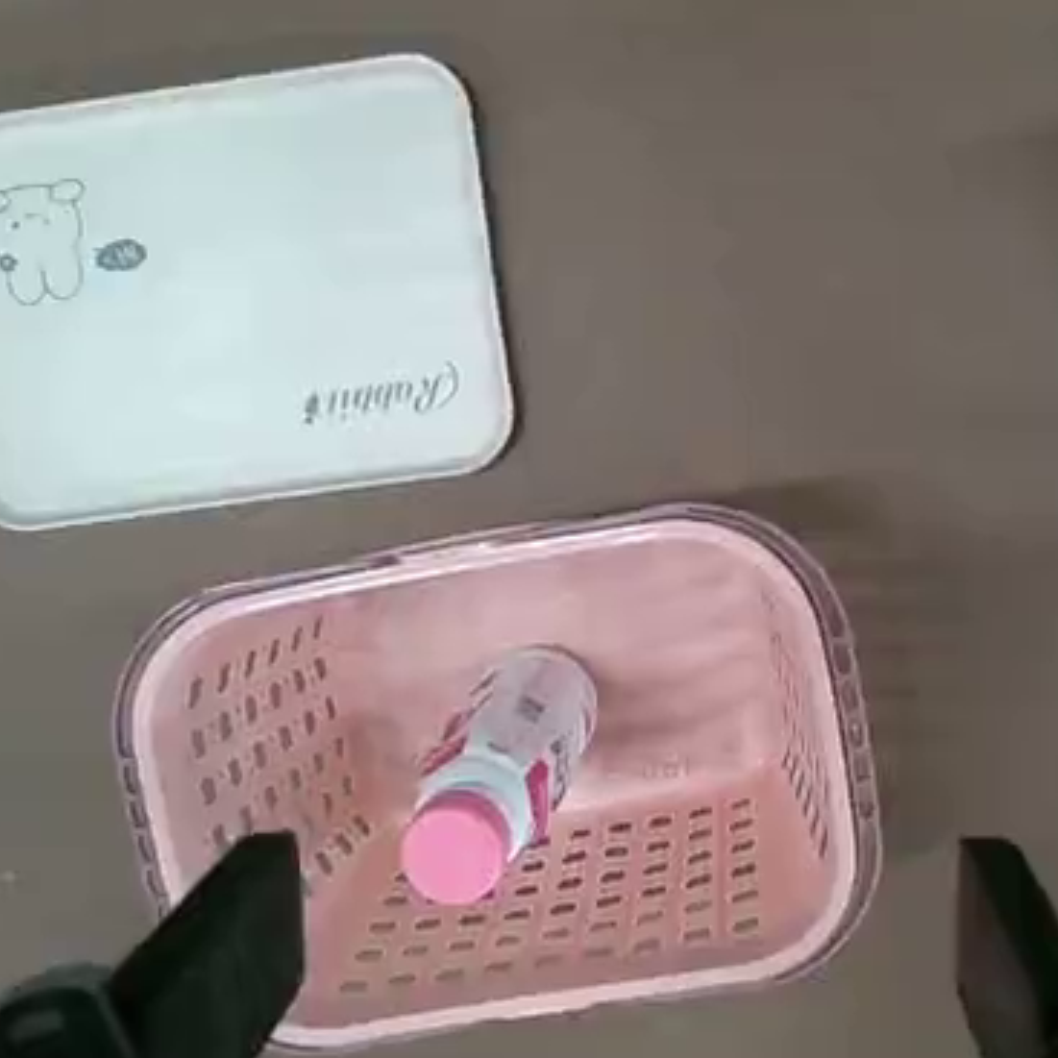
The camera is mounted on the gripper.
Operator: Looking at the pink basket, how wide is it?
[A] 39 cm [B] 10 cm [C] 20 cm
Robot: [C]
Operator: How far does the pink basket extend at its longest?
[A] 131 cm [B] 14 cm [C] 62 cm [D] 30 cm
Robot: [D]
